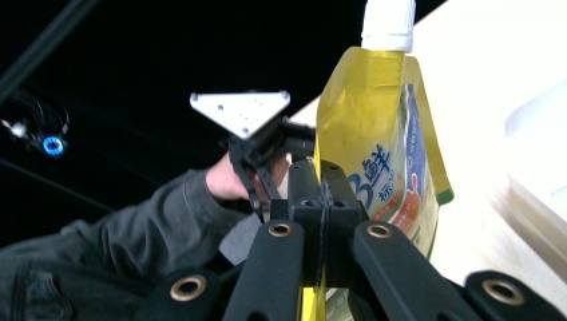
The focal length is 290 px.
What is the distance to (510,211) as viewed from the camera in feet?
0.916

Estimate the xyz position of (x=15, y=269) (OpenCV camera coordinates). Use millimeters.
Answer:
(-345, 141, 373)

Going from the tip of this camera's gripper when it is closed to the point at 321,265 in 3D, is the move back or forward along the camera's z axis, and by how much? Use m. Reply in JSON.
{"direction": "back", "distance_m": 0.031}

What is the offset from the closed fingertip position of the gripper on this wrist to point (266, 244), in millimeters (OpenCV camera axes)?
(-13, 12, -47)

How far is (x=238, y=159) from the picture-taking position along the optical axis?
31.0cm

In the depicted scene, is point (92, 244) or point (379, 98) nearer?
point (379, 98)

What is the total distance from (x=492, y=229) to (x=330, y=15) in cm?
94.6

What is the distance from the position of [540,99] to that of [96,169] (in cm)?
132.2

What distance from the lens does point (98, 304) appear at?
0.401 meters

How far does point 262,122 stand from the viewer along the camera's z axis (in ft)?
0.930

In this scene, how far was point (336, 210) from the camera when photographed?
77mm

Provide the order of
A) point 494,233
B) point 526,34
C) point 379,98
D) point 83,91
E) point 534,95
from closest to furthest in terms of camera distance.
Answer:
point 379,98, point 494,233, point 534,95, point 526,34, point 83,91

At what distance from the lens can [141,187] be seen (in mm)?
1281

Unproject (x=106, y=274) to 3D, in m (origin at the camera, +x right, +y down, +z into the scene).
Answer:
(-0.260, 0.168, 0.423)

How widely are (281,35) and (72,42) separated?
660mm

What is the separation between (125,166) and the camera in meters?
1.250

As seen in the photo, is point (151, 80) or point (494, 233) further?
point (151, 80)

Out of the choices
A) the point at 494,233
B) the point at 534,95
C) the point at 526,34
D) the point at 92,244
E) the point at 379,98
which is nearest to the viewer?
the point at 379,98

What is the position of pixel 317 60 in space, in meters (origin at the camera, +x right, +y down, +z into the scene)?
(0.133, -0.387, 1.128)

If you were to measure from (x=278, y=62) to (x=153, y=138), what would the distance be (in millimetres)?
596

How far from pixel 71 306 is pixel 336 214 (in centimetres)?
46.0

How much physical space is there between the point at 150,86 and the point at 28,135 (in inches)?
16.97

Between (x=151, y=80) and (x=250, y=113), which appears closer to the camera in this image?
(x=250, y=113)

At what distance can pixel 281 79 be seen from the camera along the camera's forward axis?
113.8 cm

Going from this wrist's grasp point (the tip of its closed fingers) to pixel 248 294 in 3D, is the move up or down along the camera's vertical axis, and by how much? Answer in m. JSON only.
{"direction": "down", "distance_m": 0.017}

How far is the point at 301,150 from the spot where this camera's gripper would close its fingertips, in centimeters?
20.7

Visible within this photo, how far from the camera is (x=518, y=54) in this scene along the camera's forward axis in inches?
14.23
